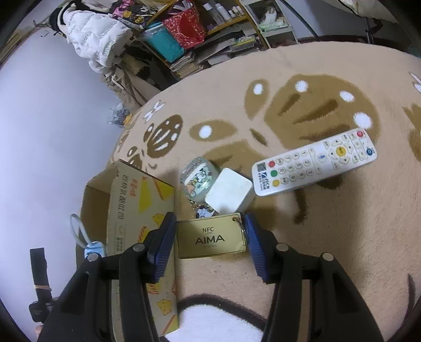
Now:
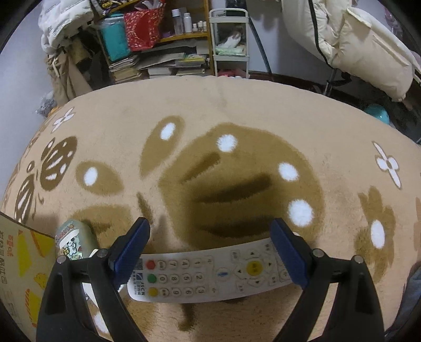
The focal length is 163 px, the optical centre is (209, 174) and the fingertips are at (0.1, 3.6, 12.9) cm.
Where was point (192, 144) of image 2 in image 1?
[279, 92]
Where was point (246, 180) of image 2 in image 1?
[322, 104]
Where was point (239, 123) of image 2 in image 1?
[304, 73]
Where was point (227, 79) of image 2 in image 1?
[284, 47]
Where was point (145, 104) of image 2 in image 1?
[231, 78]
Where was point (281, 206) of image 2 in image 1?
[349, 117]
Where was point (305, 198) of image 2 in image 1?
[363, 111]
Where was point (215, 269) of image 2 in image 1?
[316, 154]
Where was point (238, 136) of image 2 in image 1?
[307, 81]
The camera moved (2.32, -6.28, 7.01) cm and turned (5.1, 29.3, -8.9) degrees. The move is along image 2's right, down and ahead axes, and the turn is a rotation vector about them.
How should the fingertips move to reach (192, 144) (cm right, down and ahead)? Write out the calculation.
Match in image 1: (279, 92)
Lens distortion: too large to triangulate
Depth by eye ≈ 17.8 cm
Right of the camera = (x - centre x) × depth / focal length = (192 - 209) × 17.8 / 163 = -1.9 cm
Down from the camera = (y - centre y) × depth / focal length = (144 - 174) × 17.8 / 163 = -3.3 cm
From the fingertips = (right, down, depth) - fingertips = (-1.9, -3.3, 17.8) - (0.1, 3.6, 12.9) = (-2.0, -6.9, 4.9) cm
Between the fingers? no
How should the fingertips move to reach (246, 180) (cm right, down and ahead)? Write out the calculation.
Match in image 1: (322, 104)
Lens distortion: too large to triangulate
Depth by eye ≈ 15.1 cm
Right of the camera = (x - centre x) × depth / focal length = (246 - 209) × 15.1 / 163 = 3.4 cm
Down from the camera = (y - centre y) × depth / focal length = (180 - 174) × 15.1 / 163 = 0.6 cm
From the fingertips = (right, down, depth) - fingertips = (3.4, 0.6, 15.1) - (0.1, 3.6, 12.9) = (3.3, -3.0, 2.2) cm
Between the fingers? no
